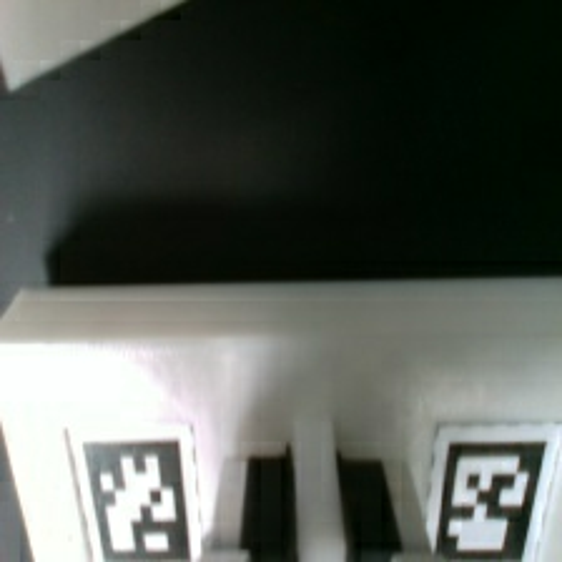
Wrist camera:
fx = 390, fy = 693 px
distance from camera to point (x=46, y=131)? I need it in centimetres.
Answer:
About 8.5 cm.
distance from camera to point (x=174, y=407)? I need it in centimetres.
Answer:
About 7.4 cm.
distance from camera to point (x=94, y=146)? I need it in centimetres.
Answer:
About 8.6 cm.
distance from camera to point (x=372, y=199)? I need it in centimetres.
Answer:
About 8.8 cm.
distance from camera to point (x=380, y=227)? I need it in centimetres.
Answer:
About 9.0 cm.
